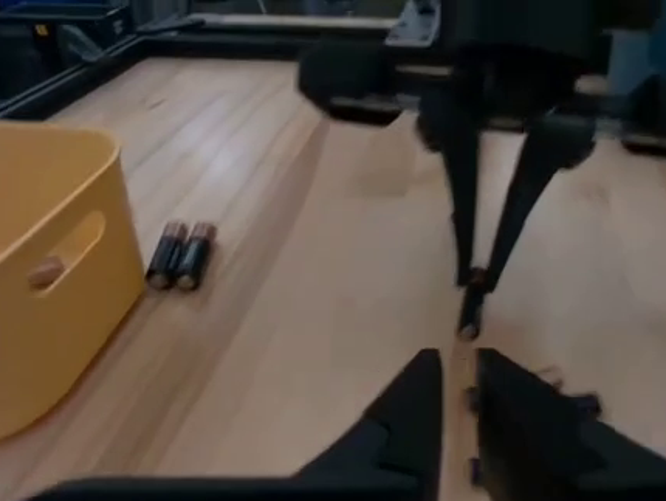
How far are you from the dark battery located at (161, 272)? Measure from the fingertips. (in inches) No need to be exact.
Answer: 8
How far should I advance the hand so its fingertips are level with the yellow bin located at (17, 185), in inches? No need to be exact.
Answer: 7
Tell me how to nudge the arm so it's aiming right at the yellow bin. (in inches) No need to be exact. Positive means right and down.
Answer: (-9, -1)
